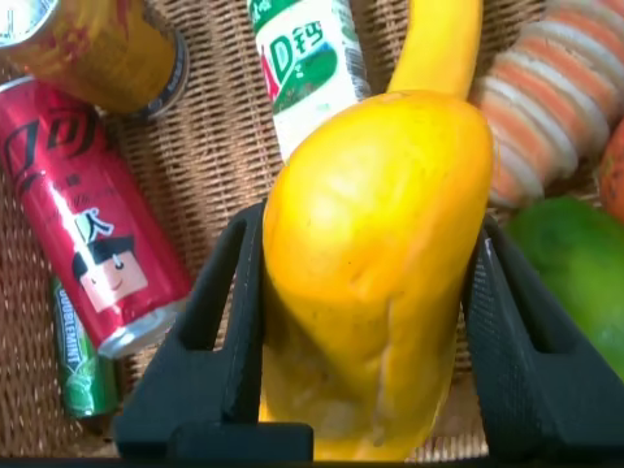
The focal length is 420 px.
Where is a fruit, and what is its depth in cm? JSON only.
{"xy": [371, 260], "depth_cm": 9.7}
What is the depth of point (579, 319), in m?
0.152
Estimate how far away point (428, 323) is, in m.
0.108
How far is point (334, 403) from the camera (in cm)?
11.6
